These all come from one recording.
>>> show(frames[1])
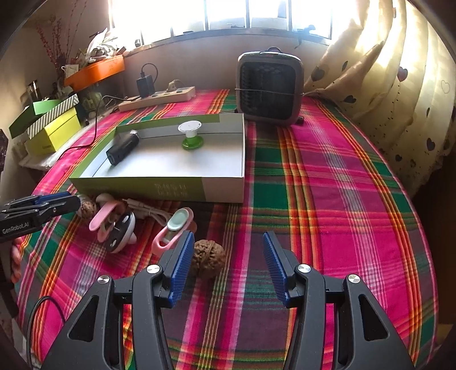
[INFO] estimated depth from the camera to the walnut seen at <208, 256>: 12 cm
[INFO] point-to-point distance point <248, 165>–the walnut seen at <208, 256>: 13 cm
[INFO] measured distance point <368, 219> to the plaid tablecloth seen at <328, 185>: 7 cm
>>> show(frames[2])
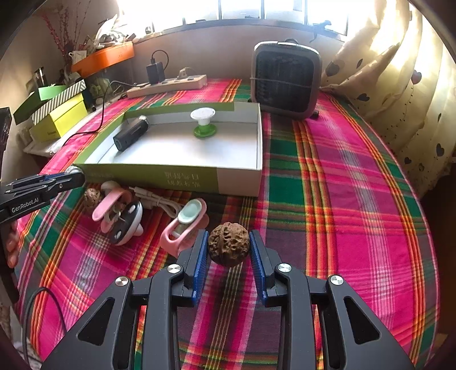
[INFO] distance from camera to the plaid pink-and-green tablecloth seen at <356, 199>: 16 cm
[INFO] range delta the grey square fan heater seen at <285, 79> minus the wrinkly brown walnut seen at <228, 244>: 12 cm
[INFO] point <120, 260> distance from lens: 13 cm
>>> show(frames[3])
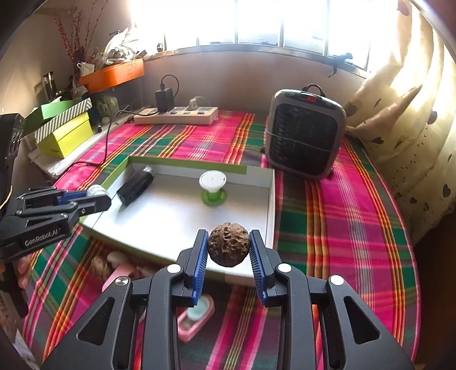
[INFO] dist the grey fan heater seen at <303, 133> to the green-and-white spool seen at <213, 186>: 15 cm
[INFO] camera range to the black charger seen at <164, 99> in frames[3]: 42 cm
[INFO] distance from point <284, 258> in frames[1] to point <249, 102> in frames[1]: 27 cm
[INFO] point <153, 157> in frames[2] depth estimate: 22 cm
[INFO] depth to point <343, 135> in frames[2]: 25 cm
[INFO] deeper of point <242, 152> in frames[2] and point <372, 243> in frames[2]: Point <242, 152> in frames[2]
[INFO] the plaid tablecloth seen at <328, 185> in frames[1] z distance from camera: 19 cm
